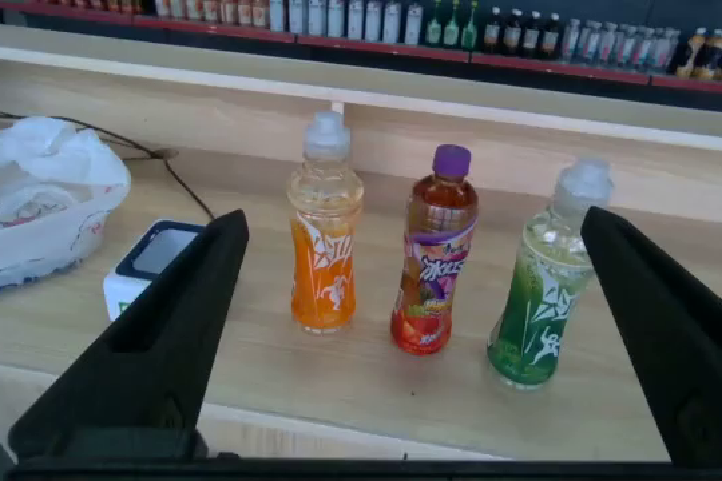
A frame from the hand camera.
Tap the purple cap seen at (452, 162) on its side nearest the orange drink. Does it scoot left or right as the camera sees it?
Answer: right
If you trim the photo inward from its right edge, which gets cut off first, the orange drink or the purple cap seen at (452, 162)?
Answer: the purple cap
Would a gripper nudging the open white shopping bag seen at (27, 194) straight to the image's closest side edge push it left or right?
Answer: left
